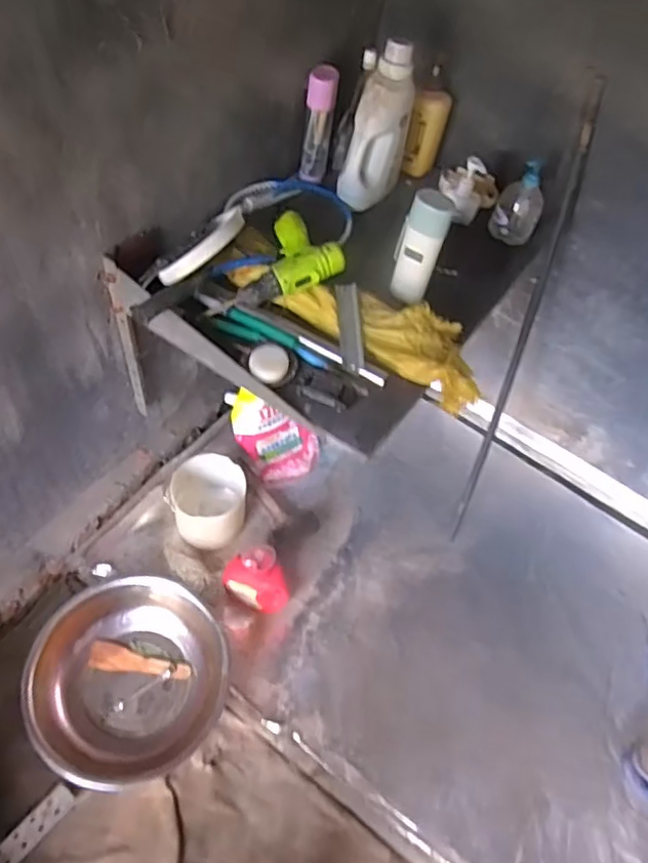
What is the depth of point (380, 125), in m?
1.10
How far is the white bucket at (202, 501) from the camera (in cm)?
138.8
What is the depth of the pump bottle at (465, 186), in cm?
117.7
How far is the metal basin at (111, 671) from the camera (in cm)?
120.0
